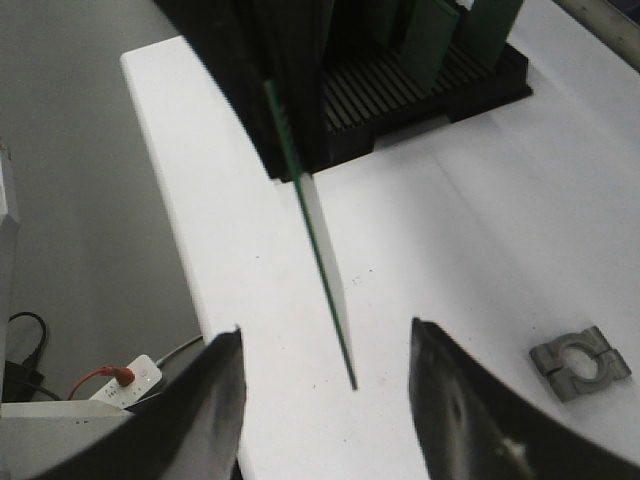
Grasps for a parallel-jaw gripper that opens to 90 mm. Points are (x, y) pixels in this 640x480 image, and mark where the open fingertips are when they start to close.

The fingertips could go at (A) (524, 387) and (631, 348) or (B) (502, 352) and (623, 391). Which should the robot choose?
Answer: A

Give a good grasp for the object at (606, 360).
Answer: [[548, 325], [607, 407]]

